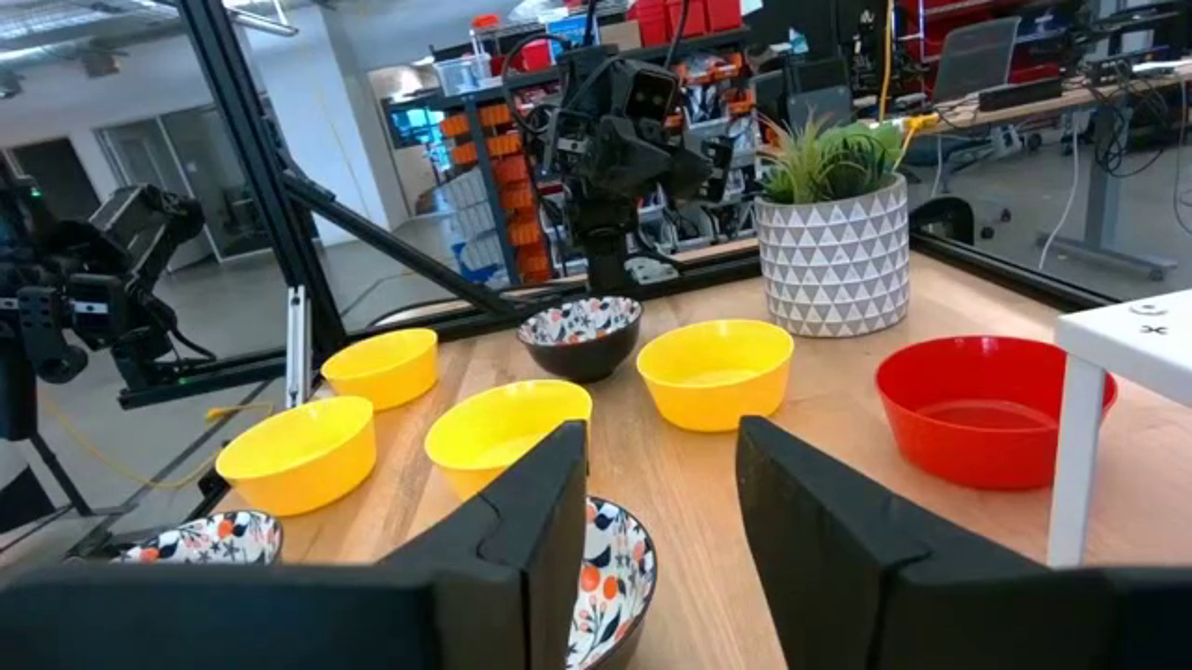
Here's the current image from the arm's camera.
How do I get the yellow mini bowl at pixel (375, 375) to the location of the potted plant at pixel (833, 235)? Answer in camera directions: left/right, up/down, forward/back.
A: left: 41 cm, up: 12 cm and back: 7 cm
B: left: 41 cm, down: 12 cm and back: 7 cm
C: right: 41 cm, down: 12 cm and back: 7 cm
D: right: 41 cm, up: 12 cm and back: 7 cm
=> D: right: 41 cm, up: 12 cm and back: 7 cm
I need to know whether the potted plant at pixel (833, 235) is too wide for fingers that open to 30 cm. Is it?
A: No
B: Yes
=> A: No
